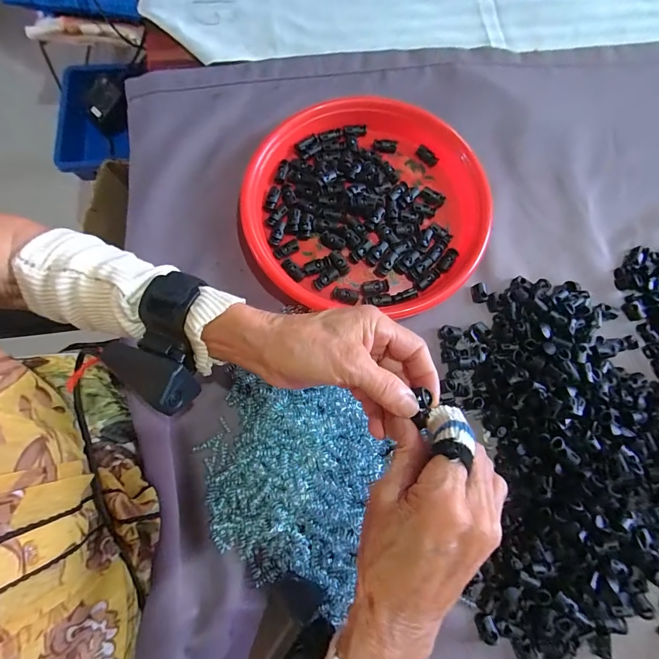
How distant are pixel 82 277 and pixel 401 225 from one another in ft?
0.97

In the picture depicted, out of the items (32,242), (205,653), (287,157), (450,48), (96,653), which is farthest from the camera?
(450,48)

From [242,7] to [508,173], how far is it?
40.6cm

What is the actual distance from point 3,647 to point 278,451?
18.9 centimetres

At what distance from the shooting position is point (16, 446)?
0.21 meters

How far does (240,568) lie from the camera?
1.054 ft

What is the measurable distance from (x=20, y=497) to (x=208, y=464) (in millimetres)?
154

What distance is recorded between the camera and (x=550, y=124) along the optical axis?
0.44m

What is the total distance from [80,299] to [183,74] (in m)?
0.34

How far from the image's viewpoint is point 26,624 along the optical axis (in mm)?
186

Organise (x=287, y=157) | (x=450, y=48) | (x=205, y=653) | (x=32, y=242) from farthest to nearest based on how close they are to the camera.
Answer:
1. (x=450, y=48)
2. (x=287, y=157)
3. (x=205, y=653)
4. (x=32, y=242)

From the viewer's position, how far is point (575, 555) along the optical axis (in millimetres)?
312

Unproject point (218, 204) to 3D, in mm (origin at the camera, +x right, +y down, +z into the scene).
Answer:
(-129, -145, 425)

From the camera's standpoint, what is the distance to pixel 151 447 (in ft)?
1.04

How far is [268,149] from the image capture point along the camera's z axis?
1.302 feet

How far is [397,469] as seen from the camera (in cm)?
22.2

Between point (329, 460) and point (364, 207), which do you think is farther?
point (364, 207)

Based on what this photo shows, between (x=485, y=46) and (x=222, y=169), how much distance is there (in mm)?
366

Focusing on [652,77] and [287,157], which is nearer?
[287,157]

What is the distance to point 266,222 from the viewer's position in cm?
39.6

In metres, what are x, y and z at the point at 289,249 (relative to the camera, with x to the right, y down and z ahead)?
(-0.043, -0.084, 0.388)

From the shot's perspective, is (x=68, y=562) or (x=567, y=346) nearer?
(x=68, y=562)

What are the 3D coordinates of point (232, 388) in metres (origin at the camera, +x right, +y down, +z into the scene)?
(-0.094, 0.058, 0.355)
